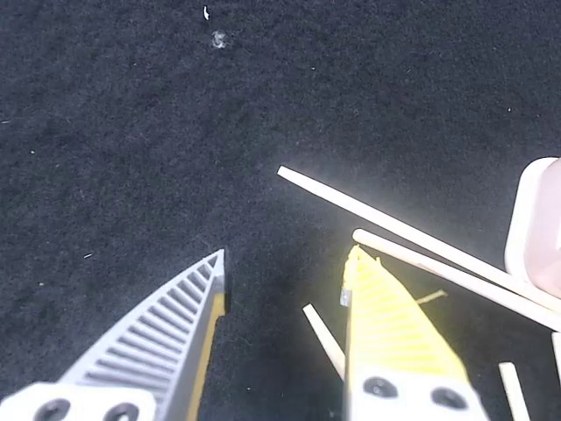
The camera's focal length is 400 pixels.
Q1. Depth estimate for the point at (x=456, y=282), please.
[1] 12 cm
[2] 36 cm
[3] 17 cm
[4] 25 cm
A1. 3

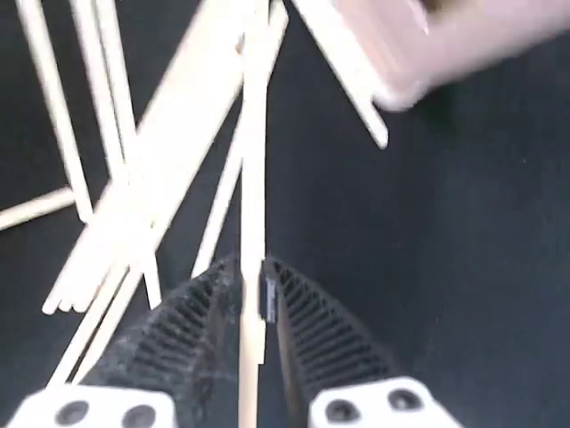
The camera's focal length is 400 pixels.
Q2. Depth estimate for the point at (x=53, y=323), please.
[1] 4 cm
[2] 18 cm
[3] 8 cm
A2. 2

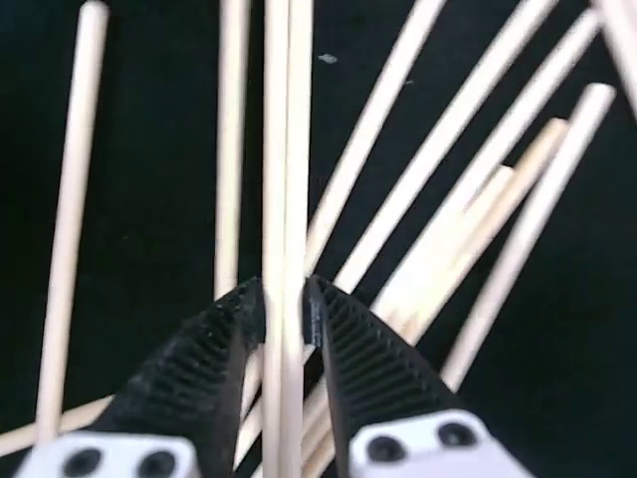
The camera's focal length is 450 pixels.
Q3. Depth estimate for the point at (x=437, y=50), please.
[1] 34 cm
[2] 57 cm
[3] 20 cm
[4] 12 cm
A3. 4

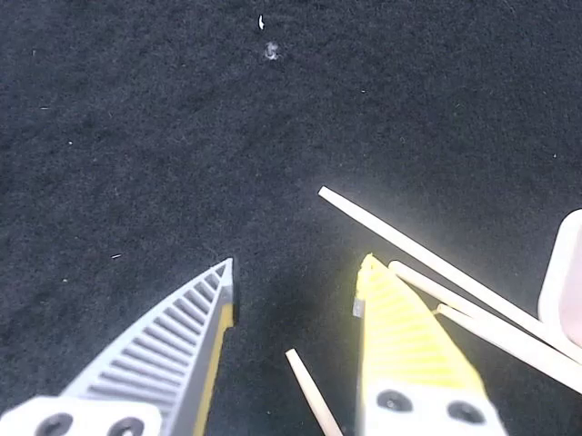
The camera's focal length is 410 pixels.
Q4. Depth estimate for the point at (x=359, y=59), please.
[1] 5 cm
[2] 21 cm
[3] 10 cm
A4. 2

